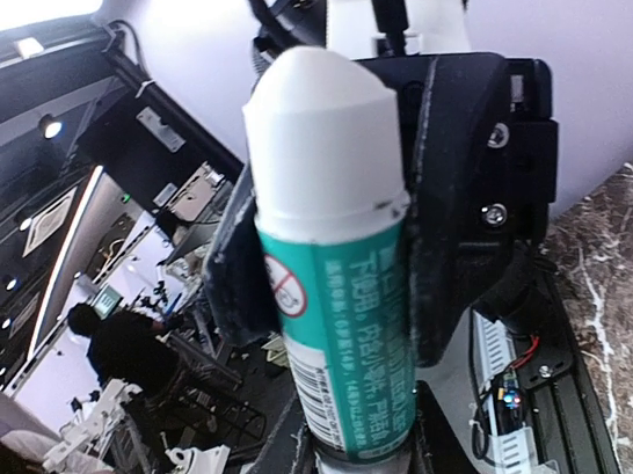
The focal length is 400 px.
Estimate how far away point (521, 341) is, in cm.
45.7
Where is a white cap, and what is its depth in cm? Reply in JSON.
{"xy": [320, 115], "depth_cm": 5.0}
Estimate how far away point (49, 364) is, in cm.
217.7
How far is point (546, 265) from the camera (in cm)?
51.6
